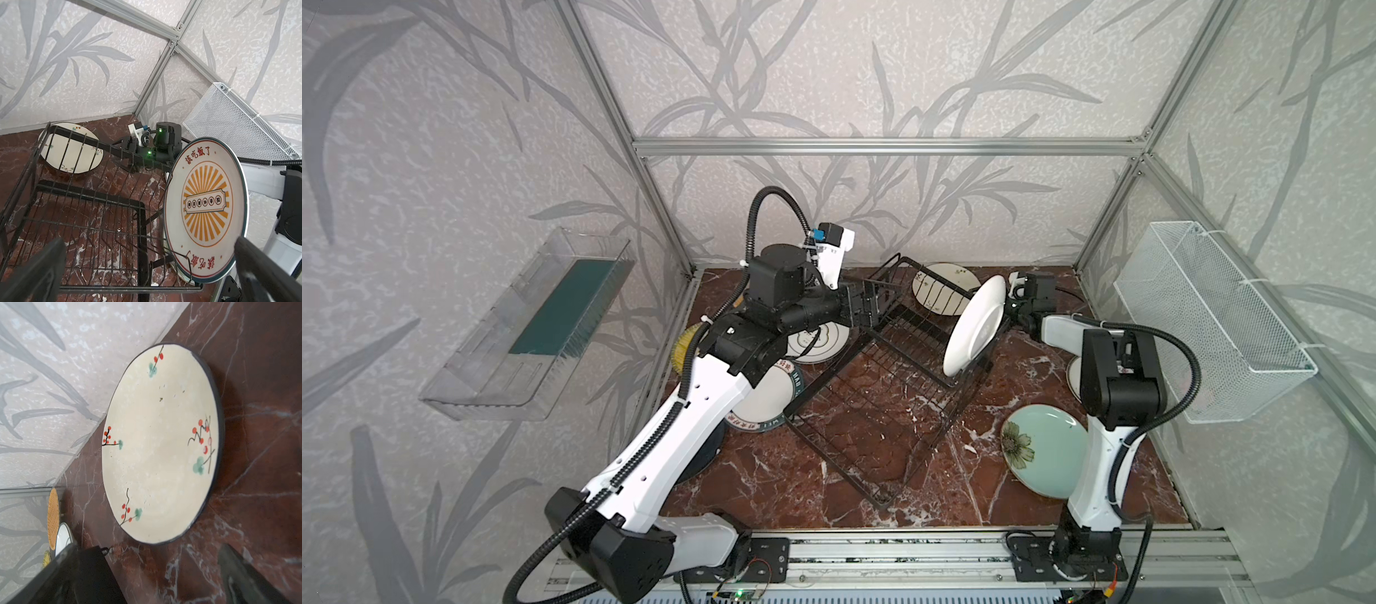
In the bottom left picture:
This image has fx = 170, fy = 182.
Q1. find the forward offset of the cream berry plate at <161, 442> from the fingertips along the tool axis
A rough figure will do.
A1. 11 centimetres

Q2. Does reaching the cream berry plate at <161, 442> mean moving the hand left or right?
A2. right

